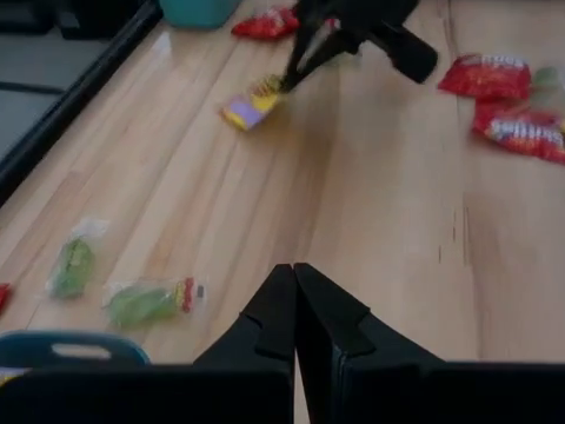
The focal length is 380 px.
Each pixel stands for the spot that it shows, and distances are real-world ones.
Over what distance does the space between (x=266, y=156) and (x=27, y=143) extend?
23.2cm

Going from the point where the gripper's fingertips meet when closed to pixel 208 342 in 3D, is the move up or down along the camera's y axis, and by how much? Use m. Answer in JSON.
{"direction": "down", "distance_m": 0.065}

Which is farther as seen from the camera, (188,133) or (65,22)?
(65,22)

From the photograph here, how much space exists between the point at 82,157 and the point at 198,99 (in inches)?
5.27

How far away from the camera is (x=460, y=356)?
0.785 ft

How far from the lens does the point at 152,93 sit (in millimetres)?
419

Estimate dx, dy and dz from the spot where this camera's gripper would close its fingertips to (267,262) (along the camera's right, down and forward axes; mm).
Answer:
(-13, 17, 172)

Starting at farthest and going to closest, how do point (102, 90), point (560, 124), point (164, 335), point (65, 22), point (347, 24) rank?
point (65, 22) > point (102, 90) > point (560, 124) > point (347, 24) > point (164, 335)

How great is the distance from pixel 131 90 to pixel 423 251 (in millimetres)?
351

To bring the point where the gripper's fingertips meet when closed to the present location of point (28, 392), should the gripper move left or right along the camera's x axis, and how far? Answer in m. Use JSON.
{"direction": "left", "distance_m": 0.025}

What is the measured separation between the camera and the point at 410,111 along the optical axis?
386 millimetres

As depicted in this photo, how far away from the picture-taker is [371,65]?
1.440 feet

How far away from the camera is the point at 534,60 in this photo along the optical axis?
0.435 metres

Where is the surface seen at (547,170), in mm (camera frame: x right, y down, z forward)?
(220, -35, 334)

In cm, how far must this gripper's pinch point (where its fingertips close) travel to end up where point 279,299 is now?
2.9

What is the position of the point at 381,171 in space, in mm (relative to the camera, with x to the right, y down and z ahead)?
(85, -35, 336)

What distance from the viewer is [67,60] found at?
6.749 feet

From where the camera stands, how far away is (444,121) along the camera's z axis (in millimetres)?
375

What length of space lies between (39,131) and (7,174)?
2.30 inches

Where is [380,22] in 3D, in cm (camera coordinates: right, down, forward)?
(7.9, -15.3, 31.6)

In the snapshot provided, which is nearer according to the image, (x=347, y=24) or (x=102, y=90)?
(x=347, y=24)

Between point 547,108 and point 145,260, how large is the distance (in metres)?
0.394

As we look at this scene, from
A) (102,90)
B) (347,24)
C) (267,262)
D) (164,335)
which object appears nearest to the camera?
(164,335)

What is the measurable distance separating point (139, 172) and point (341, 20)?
0.218m

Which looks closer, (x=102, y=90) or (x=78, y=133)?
(x=78, y=133)

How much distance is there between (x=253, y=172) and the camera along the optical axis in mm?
339

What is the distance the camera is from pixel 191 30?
507 mm
